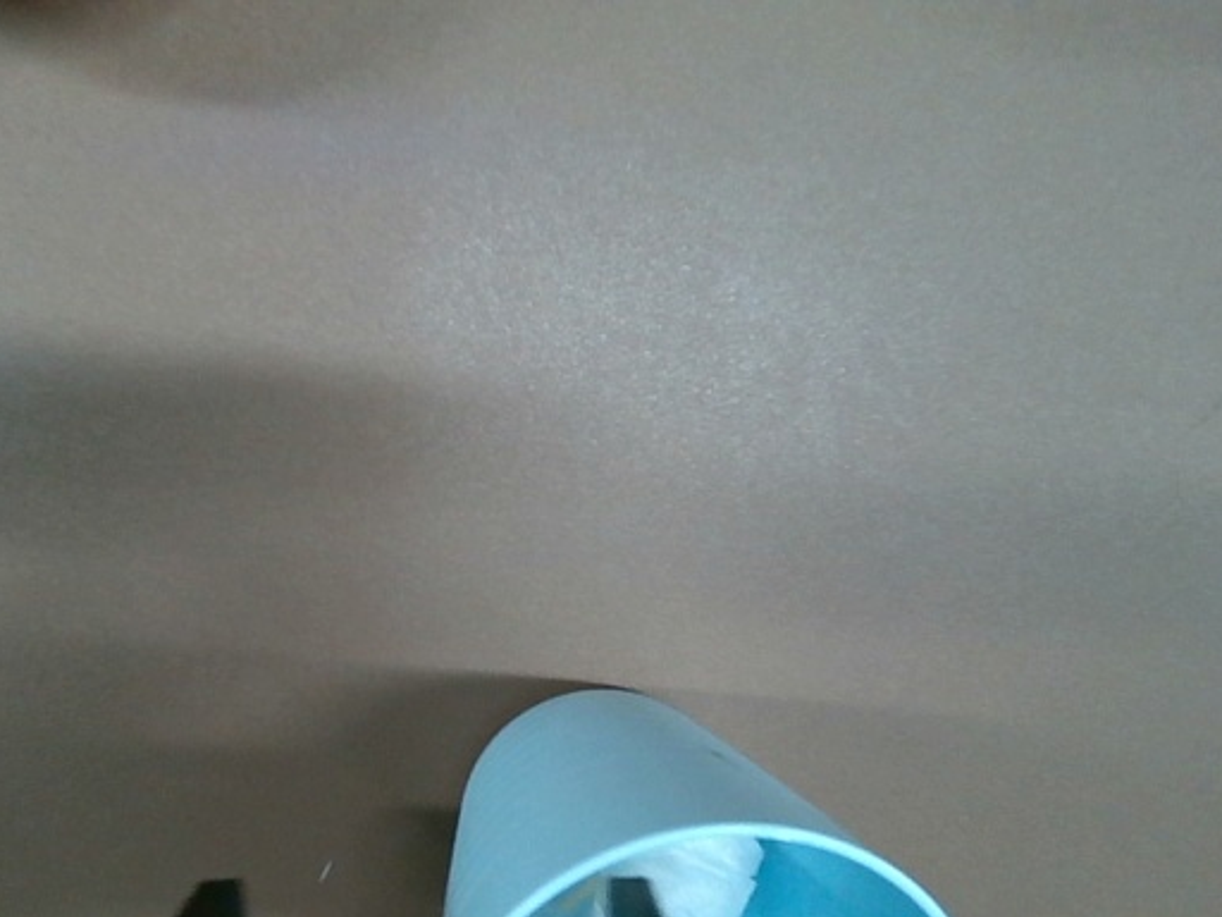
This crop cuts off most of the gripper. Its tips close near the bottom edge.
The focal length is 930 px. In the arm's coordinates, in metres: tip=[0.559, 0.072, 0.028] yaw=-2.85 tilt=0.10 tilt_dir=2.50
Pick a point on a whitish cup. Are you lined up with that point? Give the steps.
Whitish cup: at (638, 798)
Where the gripper would land: (427, 913)
Offset right in the image ≈ 0.029 m
Offset up in the image ≈ 0.035 m
Image right, in the arm's axes = (cos(yaw), sin(yaw)) = (cos(-2.85), sin(-2.85)) = (-0.958, -0.287)
Image up, in the arm's axes = (-sin(yaw), cos(yaw)) = (0.287, -0.958)
Move = offset right × image right + offset up × image up = 0.029 × (-0.958, -0.287) + 0.035 × (0.287, -0.958) = (-0.018, -0.042) m
Goal = tip + move = (0.559, 0.072) + (-0.018, -0.042) = (0.541, 0.030) m
Length of the move = √((-0.018)² + (-0.042)²) = 0.046 m
Lined up (within 0.02 m)? 0.046 ≥ 0.02, so no
